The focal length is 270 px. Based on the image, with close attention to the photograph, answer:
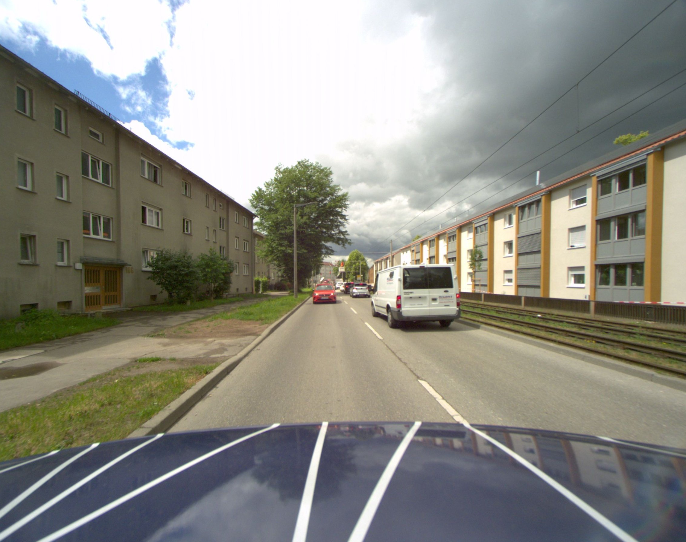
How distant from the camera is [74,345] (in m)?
6.77

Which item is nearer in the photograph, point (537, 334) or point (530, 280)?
point (537, 334)

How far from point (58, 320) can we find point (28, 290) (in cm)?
167

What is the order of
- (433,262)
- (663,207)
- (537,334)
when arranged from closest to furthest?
1. (537,334)
2. (663,207)
3. (433,262)

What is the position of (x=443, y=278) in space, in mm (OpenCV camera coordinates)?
(2871, 248, 8258)

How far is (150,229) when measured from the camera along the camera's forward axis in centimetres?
1510

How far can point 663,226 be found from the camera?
48.5ft

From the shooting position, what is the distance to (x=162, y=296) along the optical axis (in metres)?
15.9

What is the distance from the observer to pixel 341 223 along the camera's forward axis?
3290cm

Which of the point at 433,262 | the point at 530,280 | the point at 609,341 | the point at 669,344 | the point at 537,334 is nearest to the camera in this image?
the point at 669,344

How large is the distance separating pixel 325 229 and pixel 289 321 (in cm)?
2298

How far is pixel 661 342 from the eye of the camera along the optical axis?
7.94 m

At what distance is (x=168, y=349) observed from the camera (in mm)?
6457

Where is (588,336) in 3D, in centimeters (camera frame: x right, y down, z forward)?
(762, 208, 905)

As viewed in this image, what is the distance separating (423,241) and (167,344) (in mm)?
45787

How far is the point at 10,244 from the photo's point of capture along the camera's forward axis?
8.58 metres

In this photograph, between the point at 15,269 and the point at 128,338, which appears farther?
the point at 15,269

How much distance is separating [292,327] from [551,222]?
21306 millimetres

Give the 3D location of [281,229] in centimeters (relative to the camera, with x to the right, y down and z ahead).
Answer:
(-711, -461, 3063)

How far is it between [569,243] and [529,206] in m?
4.84

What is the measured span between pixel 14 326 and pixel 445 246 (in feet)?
133

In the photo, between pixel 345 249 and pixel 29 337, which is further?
pixel 345 249

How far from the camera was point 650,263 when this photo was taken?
1480cm
